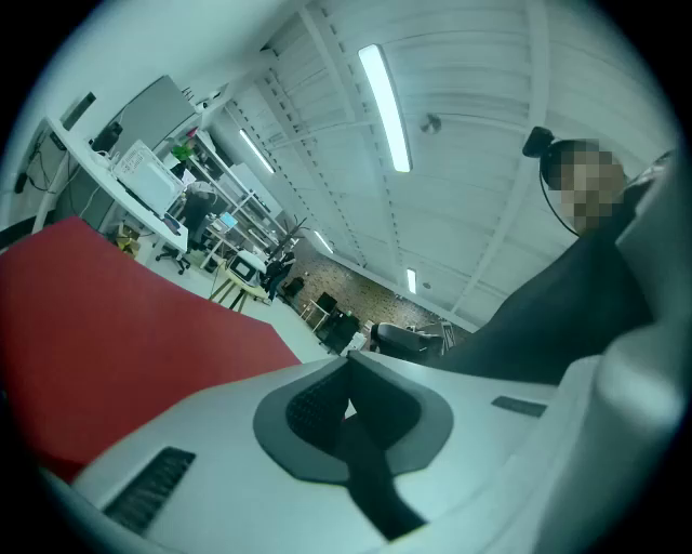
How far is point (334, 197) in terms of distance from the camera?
3.553 metres

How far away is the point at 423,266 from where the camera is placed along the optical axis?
3647mm

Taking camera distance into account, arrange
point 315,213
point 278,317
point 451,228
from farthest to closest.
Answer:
point 315,213, point 278,317, point 451,228

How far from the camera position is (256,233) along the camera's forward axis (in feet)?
13.563

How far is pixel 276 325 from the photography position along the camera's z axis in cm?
318.2

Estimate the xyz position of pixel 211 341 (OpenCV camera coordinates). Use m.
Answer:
(-0.422, 0.209, 0.398)

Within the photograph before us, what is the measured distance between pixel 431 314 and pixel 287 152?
18.269ft

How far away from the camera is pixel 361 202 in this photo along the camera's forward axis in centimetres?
313.1

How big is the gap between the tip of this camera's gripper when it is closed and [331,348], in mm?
4692

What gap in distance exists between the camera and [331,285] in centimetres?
583.6

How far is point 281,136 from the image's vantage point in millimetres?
2594

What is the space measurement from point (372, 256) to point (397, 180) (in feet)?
10.083

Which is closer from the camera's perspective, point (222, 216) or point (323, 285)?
point (222, 216)

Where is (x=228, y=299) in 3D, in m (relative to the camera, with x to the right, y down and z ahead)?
(-2.098, 0.446, 2.493)

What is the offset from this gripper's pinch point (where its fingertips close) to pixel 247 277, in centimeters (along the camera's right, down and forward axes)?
(-94.5, -2.0, 127.0)

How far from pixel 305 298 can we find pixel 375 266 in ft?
9.023

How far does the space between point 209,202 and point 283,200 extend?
11.286 ft

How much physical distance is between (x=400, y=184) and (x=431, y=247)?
135.0cm

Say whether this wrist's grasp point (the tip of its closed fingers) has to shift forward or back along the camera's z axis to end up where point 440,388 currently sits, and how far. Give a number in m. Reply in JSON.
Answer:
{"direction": "back", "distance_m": 0.043}

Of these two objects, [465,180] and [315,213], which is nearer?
[465,180]

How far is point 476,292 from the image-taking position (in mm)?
2951

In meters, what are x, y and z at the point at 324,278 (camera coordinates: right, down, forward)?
(-0.863, 0.176, 6.058)

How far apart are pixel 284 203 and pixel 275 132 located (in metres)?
2.524

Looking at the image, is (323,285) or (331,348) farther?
(323,285)

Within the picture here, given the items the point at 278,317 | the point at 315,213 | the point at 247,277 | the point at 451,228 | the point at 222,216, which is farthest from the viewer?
the point at 315,213

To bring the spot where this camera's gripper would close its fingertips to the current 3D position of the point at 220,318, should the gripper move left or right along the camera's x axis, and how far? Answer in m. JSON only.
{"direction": "left", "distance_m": 0.518}

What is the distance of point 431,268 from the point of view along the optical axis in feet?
11.365
